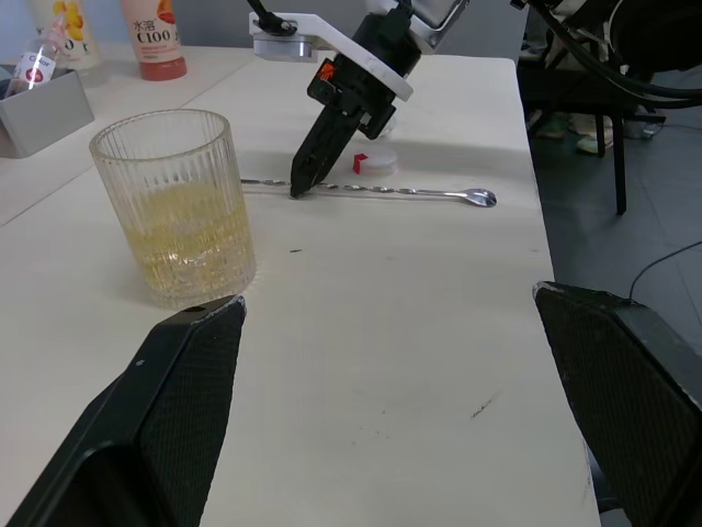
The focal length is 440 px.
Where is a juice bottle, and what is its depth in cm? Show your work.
Position in the image: (149, 19)
Edges: (133, 43), (176, 32)
Apparent size = sqrt((176 - 133)^2 + (43 - 32)^2) = 44 px
Physical size: about 5.9 cm
Depth = focal length * physical size / apparent size = 440 * 5.9 / 44 = 59.0 cm
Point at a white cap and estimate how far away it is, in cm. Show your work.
Position in the image: (374, 159)
Edges: (353, 160), (397, 160)
Apparent size = 397 - 353 = 44 px
Physical size: about 3.9 cm
Depth = focal length * physical size / apparent size = 440 * 3.9 / 44 = 39.0 cm
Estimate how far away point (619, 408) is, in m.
0.071
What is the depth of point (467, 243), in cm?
29.9
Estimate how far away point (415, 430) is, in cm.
19.0
